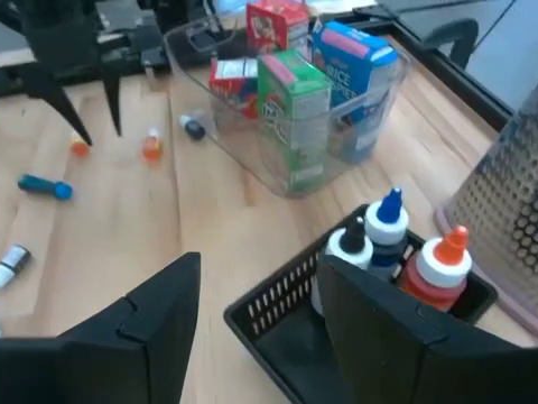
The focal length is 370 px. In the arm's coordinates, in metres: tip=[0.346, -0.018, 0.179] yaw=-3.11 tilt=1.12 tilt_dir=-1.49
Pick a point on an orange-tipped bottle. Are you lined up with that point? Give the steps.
Orange-tipped bottle: at (433, 279)
Going straight down, the gripper lands: below the picture
Error right in the picture ≈ 0.100 m
Error up in the picture ≈ 0.056 m
Picture right, in the arm's axes = (cos(yaw), sin(yaw)) = (cos(-3.11), sin(-3.11)) = (-1.000, -0.032)
Picture up, in the arm's axes = (-sin(yaw), cos(yaw)) = (0.032, -1.000)
Move = error right * picture right + error up * picture up = 0.100 * (-1.000, -0.032) + 0.056 * (0.032, -1.000) = (-0.098, -0.059) m
Goal = tip + move = (0.346, -0.018) + (-0.098, -0.059) = (0.248, -0.077) m
Distance to move = sqrt((-0.098)^2 + (-0.059)^2) = 0.114 m
Lined up (within 0.02 m)? 0.114 >= 0.02, so no
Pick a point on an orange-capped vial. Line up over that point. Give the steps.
Orange-capped vial: at (151, 150)
Going straight down, the gripper lands: below the picture
Error right in the picture ≈ -0.128 m
Error up in the picture ≈ 0.291 m
Picture right, in the arm's axes = (cos(yaw), sin(yaw)) = (cos(-3.11), sin(-3.11)) = (-1.000, -0.032)
Picture up, in the arm's axes = (-sin(yaw), cos(yaw)) = (0.032, -1.000)
Move = error right * picture right + error up * picture up = -0.128 * (-1.000, -0.032) + 0.291 * (0.032, -1.000) = (0.137, -0.287) m
Goal = tip + move = (0.346, -0.018) + (0.137, -0.287) = (0.483, -0.305) m
Distance to move = sqrt(0.137^2 + (-0.287)^2) = 0.318 m
Lined up before the move (within 0.02 m)? 0.318 >= 0.02, so no
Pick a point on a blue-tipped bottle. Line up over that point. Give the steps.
Blue-tipped bottle: at (386, 214)
Going straight down, the gripper lands: below the picture
Error right in the picture ≈ 0.079 m
Error up in the picture ≈ 0.095 m
Picture right, in the arm's axes = (cos(yaw), sin(yaw)) = (cos(-3.11), sin(-3.11)) = (-1.000, -0.032)
Picture up, in the arm's axes = (-sin(yaw), cos(yaw)) = (0.032, -1.000)
Move = error right * picture right + error up * picture up = 0.079 * (-1.000, -0.032) + 0.095 * (0.032, -1.000) = (-0.076, -0.098) m
Goal = tip + move = (0.346, -0.018) + (-0.076, -0.098) = (0.270, -0.116) m
Distance to move = sqrt((-0.076)^2 + (-0.098)^2) = 0.124 m
Lined up before the move (within 0.02 m)? 0.124 >= 0.02, so no
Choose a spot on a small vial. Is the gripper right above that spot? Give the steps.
Small vial: at (17, 257)
Going straight down, the gripper lands: below the picture
Error right in the picture ≈ -0.236 m
Error up in the picture ≈ 0.140 m
Picture right, in the arm's axes = (cos(yaw), sin(yaw)) = (cos(-3.11), sin(-3.11)) = (-1.000, -0.032)
Picture up, in the arm's axes = (-sin(yaw), cos(yaw)) = (0.032, -1.000)
Move = error right * picture right + error up * picture up = -0.236 * (-1.000, -0.032) + 0.140 * (0.032, -1.000) = (0.240, -0.132) m
Goal = tip + move = (0.346, -0.018) + (0.240, -0.132) = (0.586, -0.150) m
Distance to move = sqrt(0.240^2 + (-0.132)^2) = 0.274 m
Lined up (within 0.02 m)? 0.274 >= 0.02, so no
